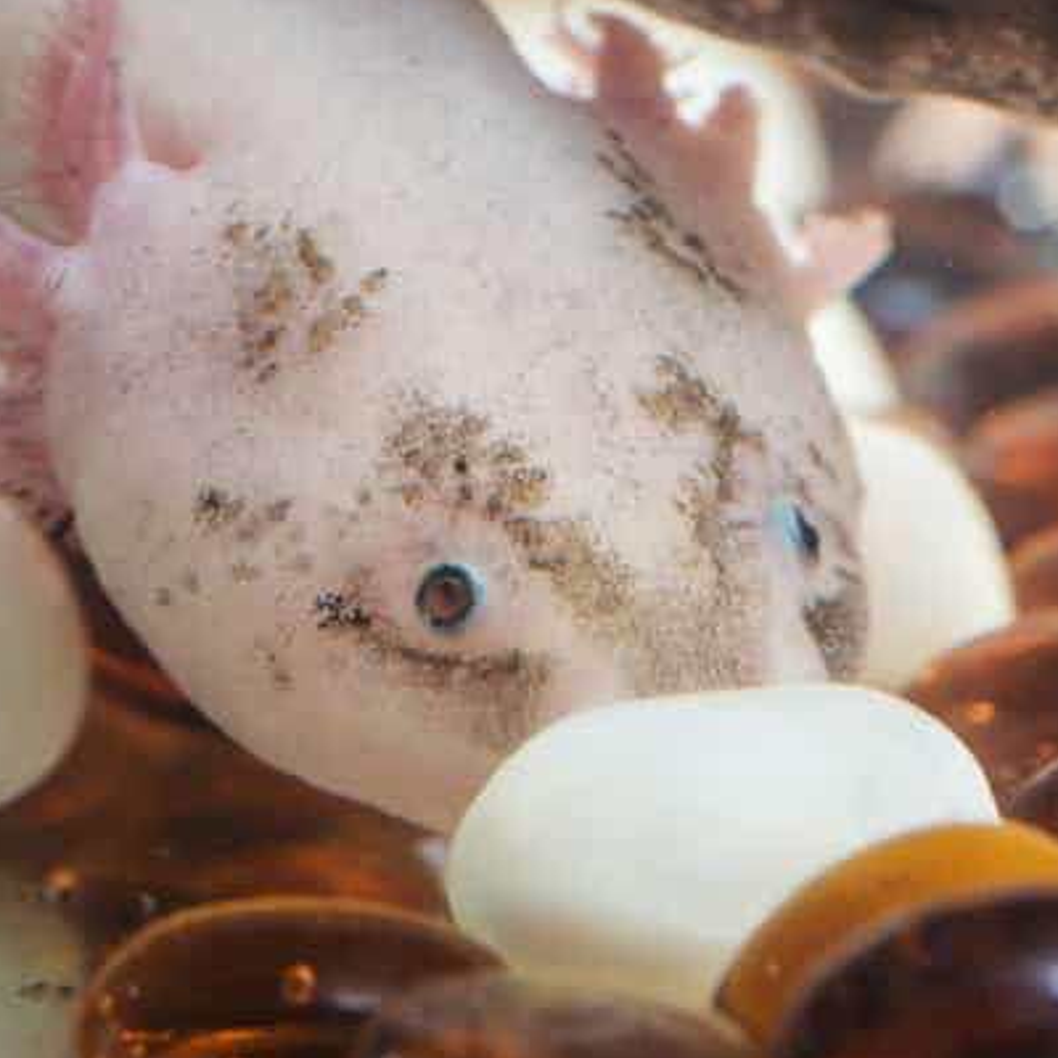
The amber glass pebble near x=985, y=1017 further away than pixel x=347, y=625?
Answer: No
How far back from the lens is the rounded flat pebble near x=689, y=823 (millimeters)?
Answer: It's roughly 202 mm from the lens.
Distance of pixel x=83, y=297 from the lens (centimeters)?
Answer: Around 23.4 cm.
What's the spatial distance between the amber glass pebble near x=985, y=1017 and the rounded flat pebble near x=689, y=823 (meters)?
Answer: approx 0.030 m
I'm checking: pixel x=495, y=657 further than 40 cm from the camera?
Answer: No
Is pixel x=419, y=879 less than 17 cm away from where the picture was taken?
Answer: No
